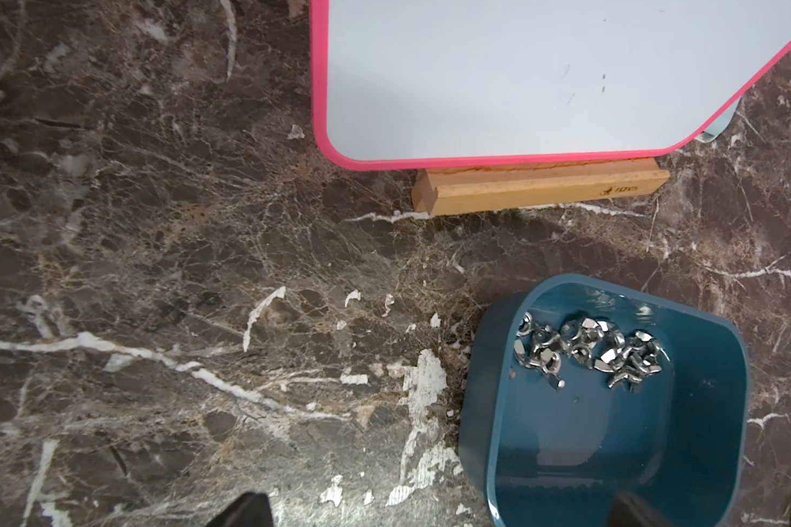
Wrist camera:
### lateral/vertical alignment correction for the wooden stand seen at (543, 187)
6.5 cm to the right; 4.9 cm up

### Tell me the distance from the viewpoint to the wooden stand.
around 22.4 cm

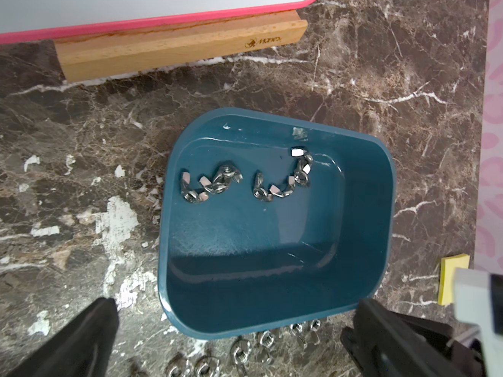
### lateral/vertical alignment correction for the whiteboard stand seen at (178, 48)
3.9 cm to the left; 7.7 cm up

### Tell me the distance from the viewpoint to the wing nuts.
around 24.7 cm

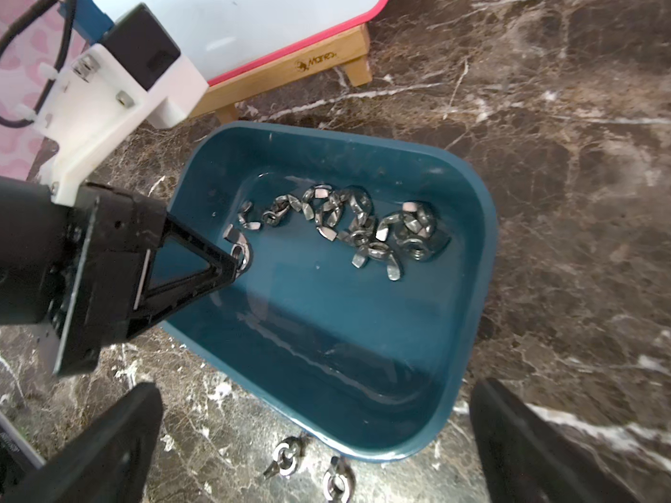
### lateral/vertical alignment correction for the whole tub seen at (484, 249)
8.7 cm to the right; 0.3 cm up

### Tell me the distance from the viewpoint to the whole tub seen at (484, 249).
around 16.0 cm

